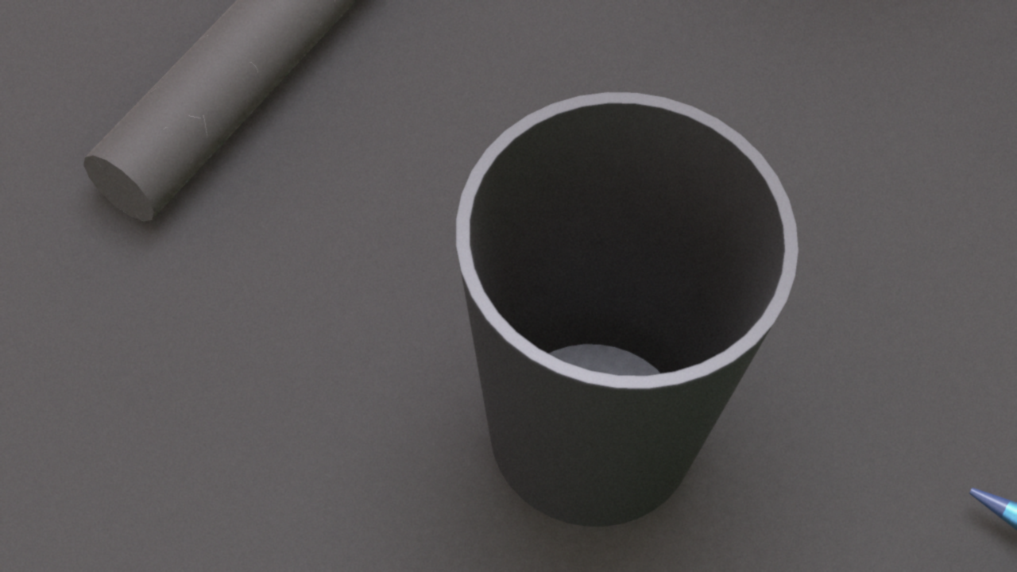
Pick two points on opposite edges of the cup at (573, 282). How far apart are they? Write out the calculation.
Physical span ≈ 7.6 cm
Opposite edges: (456, 215), (740, 379)
Apparent span = sqrt((740 - 456)^2 + (379 - 215)^2) = 328 px
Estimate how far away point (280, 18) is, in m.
0.66
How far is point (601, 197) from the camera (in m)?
0.58
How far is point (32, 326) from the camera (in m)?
0.64
